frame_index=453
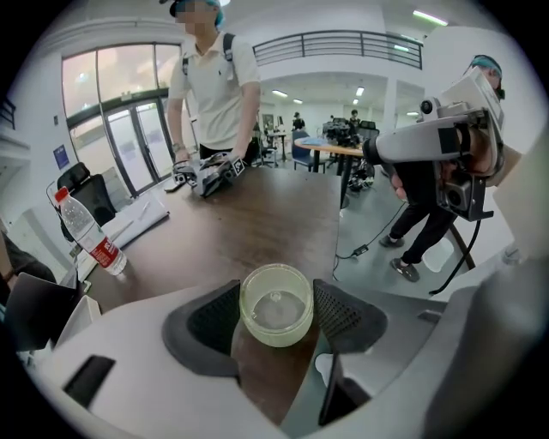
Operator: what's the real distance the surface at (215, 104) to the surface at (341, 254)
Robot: 145.3cm
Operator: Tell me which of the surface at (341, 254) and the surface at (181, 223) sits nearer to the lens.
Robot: the surface at (181, 223)
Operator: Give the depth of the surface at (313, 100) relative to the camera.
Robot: 350.8cm
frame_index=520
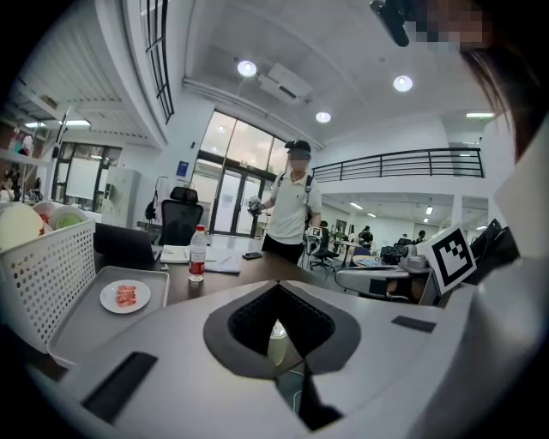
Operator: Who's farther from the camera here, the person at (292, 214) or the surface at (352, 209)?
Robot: the surface at (352, 209)
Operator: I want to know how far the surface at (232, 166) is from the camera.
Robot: 399.4cm
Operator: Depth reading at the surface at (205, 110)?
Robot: 304.4cm
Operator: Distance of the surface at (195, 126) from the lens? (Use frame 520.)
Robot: 298.9cm
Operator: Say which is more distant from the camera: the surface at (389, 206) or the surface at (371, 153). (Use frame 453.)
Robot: the surface at (389, 206)
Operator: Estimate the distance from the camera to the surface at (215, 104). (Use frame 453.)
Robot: 48.6cm
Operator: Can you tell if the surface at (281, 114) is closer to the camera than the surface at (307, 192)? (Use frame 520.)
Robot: nope
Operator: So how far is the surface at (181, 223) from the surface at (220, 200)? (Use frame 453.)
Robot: 13.2cm
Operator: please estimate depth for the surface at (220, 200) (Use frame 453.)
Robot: 37.6cm
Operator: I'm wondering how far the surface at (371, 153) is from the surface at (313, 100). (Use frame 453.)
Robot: 541.9cm
